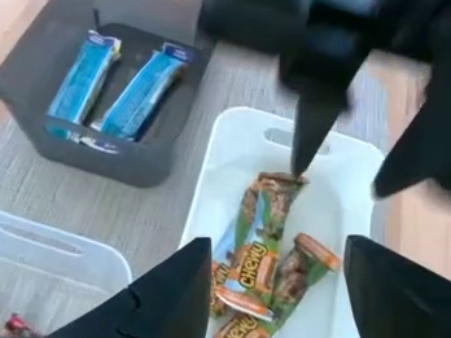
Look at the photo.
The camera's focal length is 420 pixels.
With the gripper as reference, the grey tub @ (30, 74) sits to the left.
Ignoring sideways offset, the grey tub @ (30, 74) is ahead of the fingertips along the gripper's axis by 24.4 centimetres.
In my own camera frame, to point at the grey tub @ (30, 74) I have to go up.
